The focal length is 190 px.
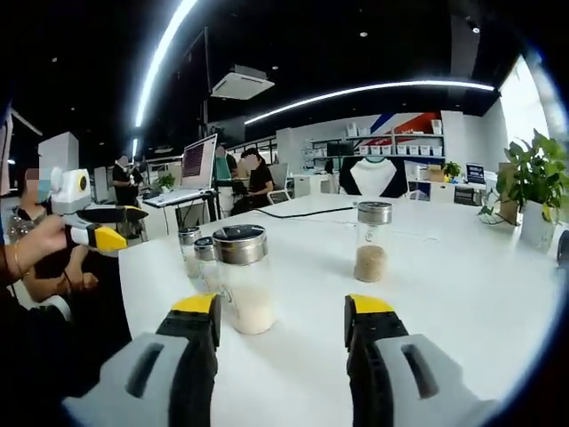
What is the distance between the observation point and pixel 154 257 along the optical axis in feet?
1.281

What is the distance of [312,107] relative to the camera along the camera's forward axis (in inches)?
189.19

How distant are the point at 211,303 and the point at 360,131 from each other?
5582 millimetres

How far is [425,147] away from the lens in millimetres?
3342

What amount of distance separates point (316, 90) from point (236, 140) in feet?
9.394

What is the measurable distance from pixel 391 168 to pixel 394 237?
80.9cm

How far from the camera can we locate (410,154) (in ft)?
12.101

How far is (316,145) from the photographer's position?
5361 millimetres

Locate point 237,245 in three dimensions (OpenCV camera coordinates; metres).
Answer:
(-0.038, 0.029, 0.156)

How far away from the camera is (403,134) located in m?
3.756

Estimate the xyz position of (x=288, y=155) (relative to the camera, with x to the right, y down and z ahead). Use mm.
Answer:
(181, -1760, 5561)

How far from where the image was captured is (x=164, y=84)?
224.4 cm

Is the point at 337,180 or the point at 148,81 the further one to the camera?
the point at 337,180

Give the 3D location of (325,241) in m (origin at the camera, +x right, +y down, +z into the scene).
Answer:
(0.106, 0.071, 0.446)

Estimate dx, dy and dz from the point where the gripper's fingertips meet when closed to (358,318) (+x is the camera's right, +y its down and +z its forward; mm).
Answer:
(26, -3, -52)

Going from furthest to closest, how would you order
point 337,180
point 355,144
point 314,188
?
point 355,144, point 337,180, point 314,188

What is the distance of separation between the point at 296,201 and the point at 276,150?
5.063 metres

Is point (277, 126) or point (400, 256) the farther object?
point (277, 126)

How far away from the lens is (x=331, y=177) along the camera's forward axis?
407.7 centimetres

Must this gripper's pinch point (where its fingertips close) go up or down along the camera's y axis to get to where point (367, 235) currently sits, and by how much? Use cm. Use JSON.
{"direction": "up", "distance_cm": 2.2}

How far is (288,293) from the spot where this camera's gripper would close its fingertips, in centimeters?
14.9

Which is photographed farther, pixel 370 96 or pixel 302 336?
pixel 370 96

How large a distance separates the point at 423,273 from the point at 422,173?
9.111 feet

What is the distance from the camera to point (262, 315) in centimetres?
18.0

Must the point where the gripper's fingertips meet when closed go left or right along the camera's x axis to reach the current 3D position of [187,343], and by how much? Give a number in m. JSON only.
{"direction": "left", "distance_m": 0.045}

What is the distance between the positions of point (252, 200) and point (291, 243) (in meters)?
1.842

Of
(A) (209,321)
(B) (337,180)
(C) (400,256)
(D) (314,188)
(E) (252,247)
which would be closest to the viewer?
(A) (209,321)
